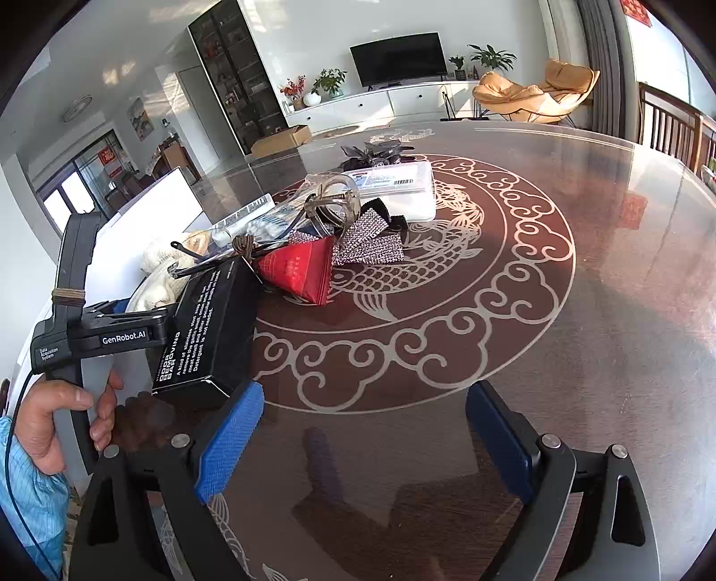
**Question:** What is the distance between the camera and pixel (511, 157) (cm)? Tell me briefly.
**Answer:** Close to 26.9 cm.

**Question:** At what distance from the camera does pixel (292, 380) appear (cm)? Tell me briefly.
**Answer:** About 15.1 cm from the camera.

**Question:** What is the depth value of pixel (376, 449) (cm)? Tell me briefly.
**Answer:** 11.5 cm or so.

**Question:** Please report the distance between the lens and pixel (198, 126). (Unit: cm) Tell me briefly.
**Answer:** Its depth is about 323.0 cm.

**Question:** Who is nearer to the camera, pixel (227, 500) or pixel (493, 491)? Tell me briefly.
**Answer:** Pixel (493, 491) is closer to the camera.

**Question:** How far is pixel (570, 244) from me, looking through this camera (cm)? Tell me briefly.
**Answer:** About 15.9 cm from the camera.

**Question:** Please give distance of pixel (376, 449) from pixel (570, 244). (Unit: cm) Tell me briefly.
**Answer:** Straight line: 19.2 cm.

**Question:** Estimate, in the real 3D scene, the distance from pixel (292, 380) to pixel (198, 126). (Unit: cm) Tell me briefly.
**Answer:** Roughly 510.3 cm in a straight line.

